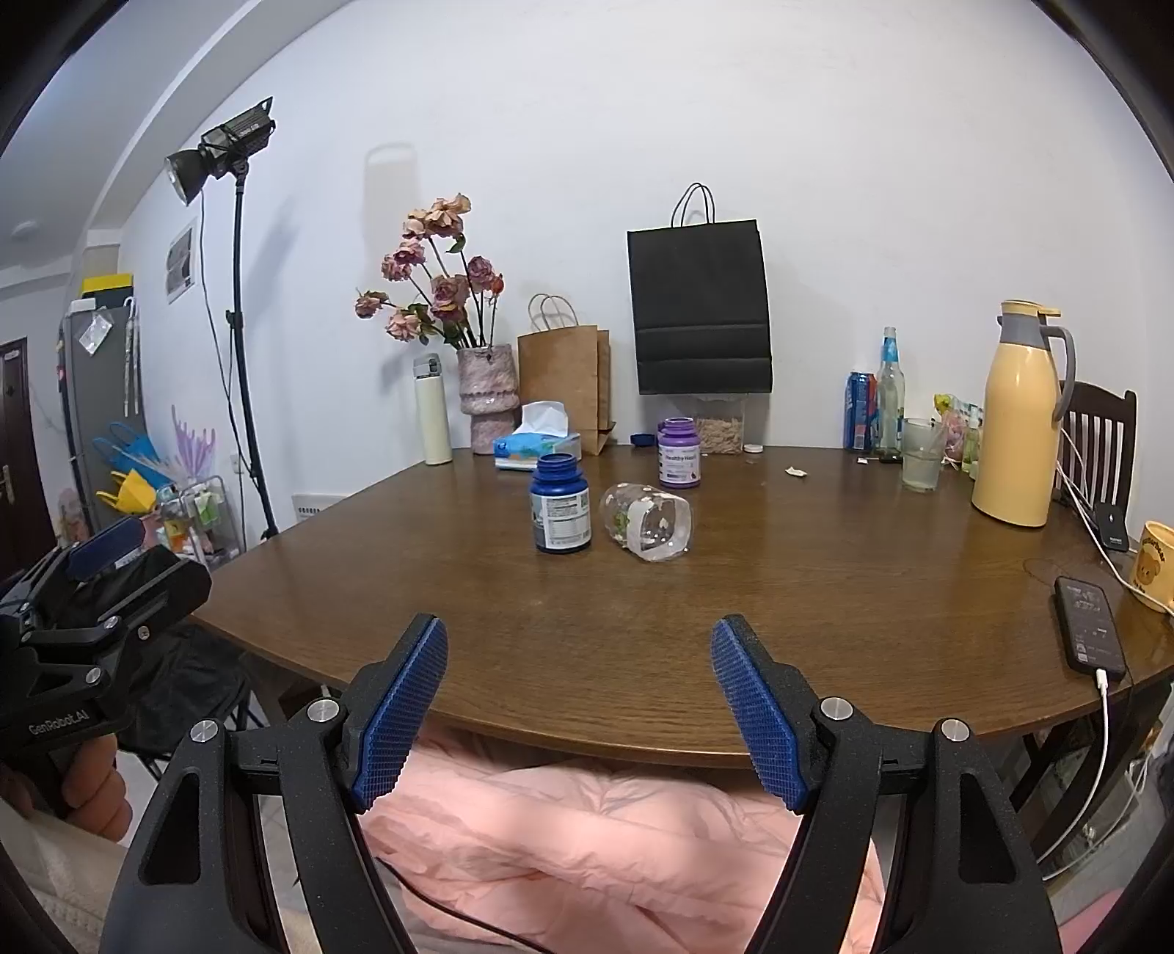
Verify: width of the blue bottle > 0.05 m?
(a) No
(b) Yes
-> b
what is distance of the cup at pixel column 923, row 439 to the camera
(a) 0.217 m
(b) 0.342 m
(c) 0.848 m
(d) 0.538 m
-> d
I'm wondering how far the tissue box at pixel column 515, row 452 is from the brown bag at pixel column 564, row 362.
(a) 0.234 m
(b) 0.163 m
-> a
